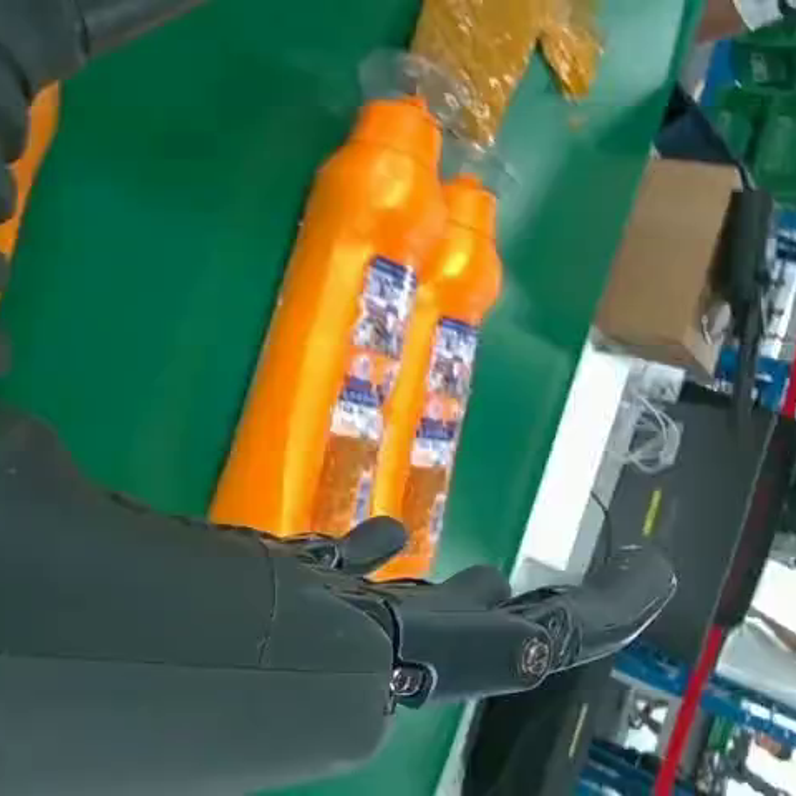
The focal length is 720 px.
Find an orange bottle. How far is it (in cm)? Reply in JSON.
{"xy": [297, 473], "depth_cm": 37.3}
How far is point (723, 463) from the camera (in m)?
0.982
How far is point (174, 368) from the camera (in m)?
0.351
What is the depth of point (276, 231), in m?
0.387
